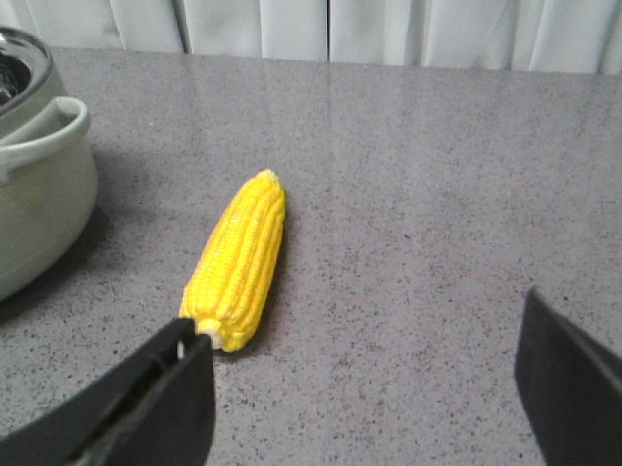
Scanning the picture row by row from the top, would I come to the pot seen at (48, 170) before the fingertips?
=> Yep.
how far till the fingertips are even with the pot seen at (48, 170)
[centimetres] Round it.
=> 24 centimetres more.
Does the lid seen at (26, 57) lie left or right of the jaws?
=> I'm going with left.
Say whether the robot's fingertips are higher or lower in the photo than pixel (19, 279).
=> In the photo, the robot's fingertips appear lower than pixel (19, 279).
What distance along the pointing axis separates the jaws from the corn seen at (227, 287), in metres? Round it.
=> About 0.19 metres along the axis.
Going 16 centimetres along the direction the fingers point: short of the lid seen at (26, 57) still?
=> yep
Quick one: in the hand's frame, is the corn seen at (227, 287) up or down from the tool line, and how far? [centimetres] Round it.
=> The TCP, moving up or down in the tool frame to center on the corn seen at (227, 287), needs to go 9 centimetres down.
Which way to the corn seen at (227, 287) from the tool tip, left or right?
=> It's left for the corn seen at (227, 287).
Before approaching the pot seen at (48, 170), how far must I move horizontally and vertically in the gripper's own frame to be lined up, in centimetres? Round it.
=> To center the pot seen at (48, 170) on the tool axis, the gripper moves 20 centimetres left and 3 centimetres down.
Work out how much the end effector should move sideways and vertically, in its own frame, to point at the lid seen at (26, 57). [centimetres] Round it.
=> The sideways and vertical offset from the gripper's axis to the lid seen at (26, 57) is 25 centimetres left and 3 centimetres up.
